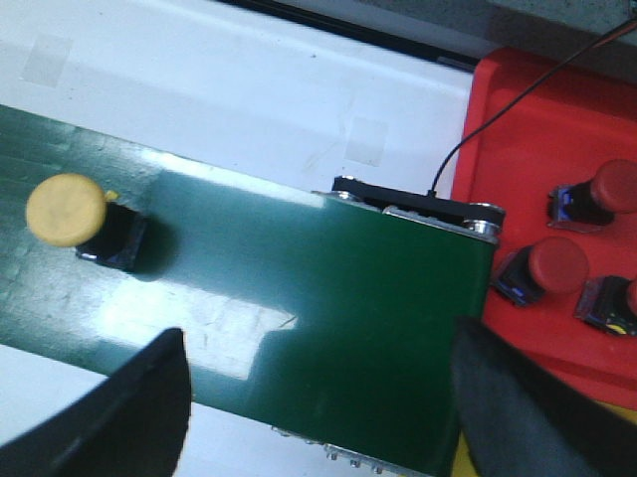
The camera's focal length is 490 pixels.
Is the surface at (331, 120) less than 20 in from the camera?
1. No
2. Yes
2.
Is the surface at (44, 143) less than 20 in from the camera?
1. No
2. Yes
2.
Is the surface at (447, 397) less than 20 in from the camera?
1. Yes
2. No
1.
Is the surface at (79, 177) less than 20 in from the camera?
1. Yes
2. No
1.
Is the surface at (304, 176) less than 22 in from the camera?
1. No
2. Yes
2.
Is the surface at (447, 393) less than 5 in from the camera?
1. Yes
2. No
2.
